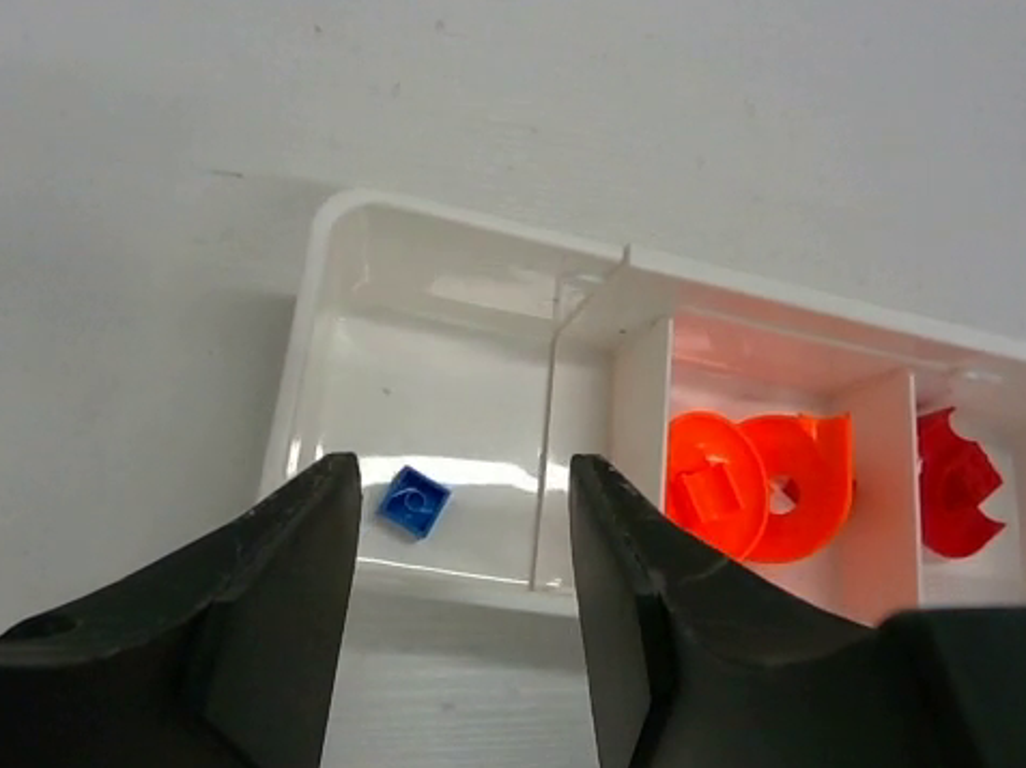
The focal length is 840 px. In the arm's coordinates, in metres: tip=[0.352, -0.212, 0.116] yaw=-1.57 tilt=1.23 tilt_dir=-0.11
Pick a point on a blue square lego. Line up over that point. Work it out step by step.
Blue square lego: at (414, 498)
Spot straight below the gripper: (385, 549)
Offset right in the picture ≈ 0.007 m
Offset up in the picture ≈ 0.015 m
Picture right, in the arm's axes = (cos(yaw), sin(yaw)) = (cos(-1.57), sin(-1.57)) = (0.001, -1.000)
Picture up, in the arm's axes = (-sin(yaw), cos(yaw)) = (1.000, 0.001)
Move = offset right * picture right + offset up * picture up = 0.007 * (0.001, -1.000) + 0.015 * (1.000, 0.001) = (0.015, -0.007) m
Goal = tip + move = (0.352, -0.212) + (0.015, -0.007) = (0.367, -0.219) m
Distance to move = sqrt(0.015^2 + (-0.007)^2) = 0.017 m
Already lined up (within 0.02 m)? 0.017 < 0.02, so yes
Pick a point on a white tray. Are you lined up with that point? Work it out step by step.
White tray: at (467, 347)
Spot straight below the gripper: (385, 549)
Offset right in the picture ≈ 0.023 m
Offset up in the picture ≈ 0.066 m
Picture right, in the arm's axes = (cos(yaw), sin(yaw)) = (cos(-1.57), sin(-1.57)) = (0.001, -1.000)
Picture up, in the arm's axes = (-sin(yaw), cos(yaw)) = (1.000, 0.001)
Move = offset right * picture right + offset up * picture up = 0.023 * (0.001, -1.000) + 0.066 * (1.000, 0.001) = (0.066, -0.023) m
Goal = tip + move = (0.352, -0.212) + (0.066, -0.023) = (0.418, -0.235) m
Distance to move = sqrt(0.066^2 + (-0.023)^2) = 0.070 m
Lined up (within 0.02 m)? 0.070 >= 0.02, so no
